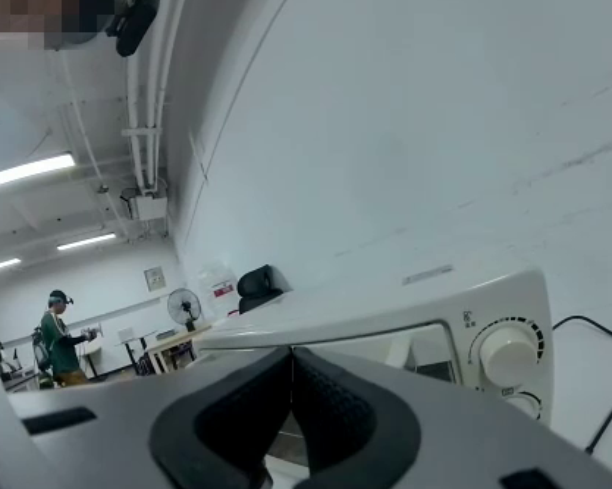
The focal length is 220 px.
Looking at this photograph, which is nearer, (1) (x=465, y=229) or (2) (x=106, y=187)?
(1) (x=465, y=229)

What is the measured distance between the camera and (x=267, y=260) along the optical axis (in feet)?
4.238

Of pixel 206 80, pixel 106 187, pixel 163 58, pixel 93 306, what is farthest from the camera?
pixel 93 306

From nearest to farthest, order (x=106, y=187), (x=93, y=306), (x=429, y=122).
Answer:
(x=429, y=122) < (x=106, y=187) < (x=93, y=306)

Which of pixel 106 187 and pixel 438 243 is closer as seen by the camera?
pixel 438 243

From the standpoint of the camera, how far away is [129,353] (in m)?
3.458

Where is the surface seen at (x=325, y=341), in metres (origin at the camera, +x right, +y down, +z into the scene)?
(0.017, 0.084, 0.183)

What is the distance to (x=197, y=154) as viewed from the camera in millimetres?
1940

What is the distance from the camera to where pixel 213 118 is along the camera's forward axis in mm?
1477

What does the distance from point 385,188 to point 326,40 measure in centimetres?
55.8

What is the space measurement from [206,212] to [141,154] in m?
1.234

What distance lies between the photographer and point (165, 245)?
194.94 inches

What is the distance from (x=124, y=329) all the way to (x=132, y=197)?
2.591 meters

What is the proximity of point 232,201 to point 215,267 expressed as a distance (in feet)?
2.154

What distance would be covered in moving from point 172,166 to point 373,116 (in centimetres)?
335.1

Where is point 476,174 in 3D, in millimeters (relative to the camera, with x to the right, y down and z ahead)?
(386, -157, 421)

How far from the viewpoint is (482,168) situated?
1.336ft

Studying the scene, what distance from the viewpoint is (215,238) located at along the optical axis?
2.051m

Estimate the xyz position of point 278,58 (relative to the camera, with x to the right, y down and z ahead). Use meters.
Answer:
(-0.113, -0.818, 0.789)

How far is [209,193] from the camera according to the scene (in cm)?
190.1

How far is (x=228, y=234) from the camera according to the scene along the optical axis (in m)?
1.731

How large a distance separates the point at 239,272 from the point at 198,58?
195.5cm
